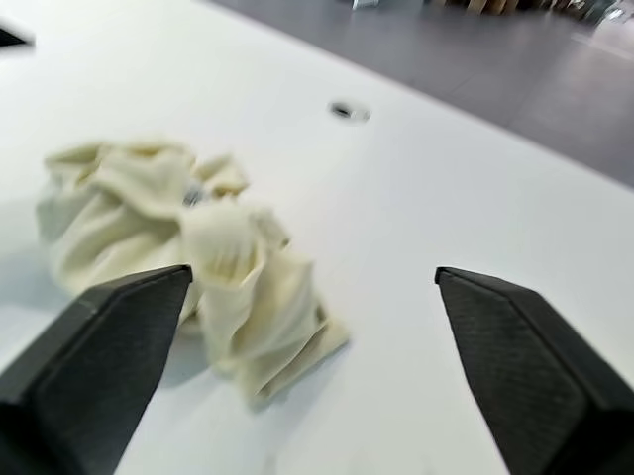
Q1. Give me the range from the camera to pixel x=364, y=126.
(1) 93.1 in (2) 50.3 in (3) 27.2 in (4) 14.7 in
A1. 4

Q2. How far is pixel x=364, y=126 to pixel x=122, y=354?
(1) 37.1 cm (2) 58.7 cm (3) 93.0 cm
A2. 1

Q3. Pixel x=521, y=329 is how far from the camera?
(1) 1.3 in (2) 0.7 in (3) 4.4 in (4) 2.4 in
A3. 4

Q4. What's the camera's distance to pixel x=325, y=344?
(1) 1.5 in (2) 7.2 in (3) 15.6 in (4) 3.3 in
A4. 2

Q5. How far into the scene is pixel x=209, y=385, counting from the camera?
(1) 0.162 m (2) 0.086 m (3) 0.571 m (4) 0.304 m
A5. 1

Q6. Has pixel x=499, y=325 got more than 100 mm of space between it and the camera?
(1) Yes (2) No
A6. 2

